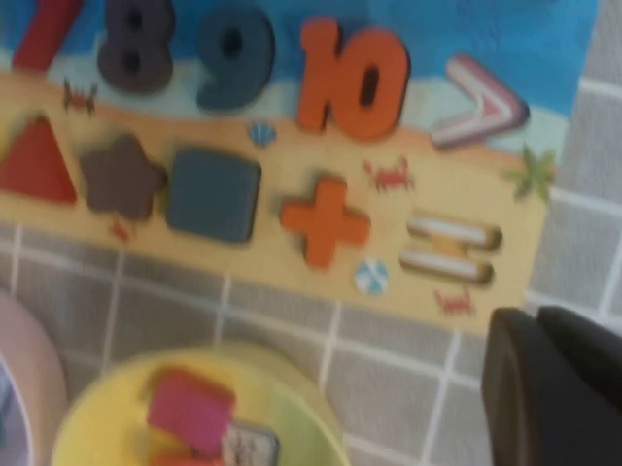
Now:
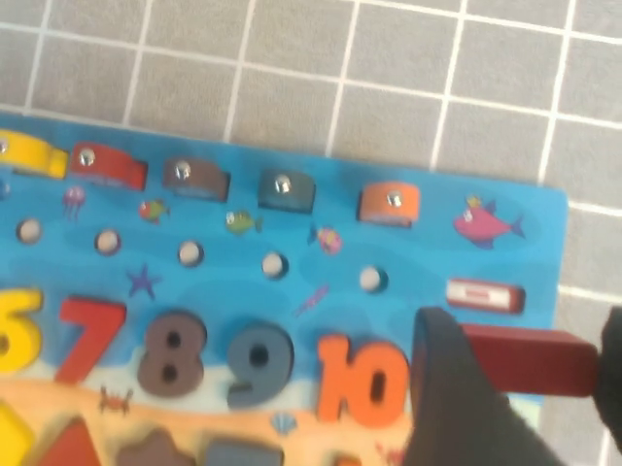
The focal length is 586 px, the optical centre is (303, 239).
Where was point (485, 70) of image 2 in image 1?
out of view
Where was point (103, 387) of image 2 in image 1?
[66, 81]
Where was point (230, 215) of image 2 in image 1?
out of view
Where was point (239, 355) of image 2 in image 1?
[209, 41]
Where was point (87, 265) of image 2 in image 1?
out of view
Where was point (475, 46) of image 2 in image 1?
out of view
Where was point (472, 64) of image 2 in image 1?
out of view
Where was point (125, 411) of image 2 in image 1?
[91, 110]
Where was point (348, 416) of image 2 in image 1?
[334, 127]
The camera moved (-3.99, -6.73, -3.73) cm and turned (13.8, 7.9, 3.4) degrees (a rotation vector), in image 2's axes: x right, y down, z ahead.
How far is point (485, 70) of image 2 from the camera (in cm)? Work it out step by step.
Match in image 1: out of view, so can't triangulate
Depth ~ 27.4 cm
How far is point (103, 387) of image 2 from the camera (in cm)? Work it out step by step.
Match in image 1: (66, 81)
Lens distortion: small
With the camera's turn undone = (66, 81) rotated by (-13.8, -7.9, -3.4) degrees = (-30, 237)
Shift in y = 237 - 387 = -150 px
Pixels from centre = 237 - 239 = -2 px
Depth = (focal length * move down - pixels from centre * move ahead) / shift = (586 * (-6.73) - (-2) * (-3.73)) / (-150) = (-3943.78 - 7.46) / (-150) = -3951.24 / (-150) = 26.3 cm
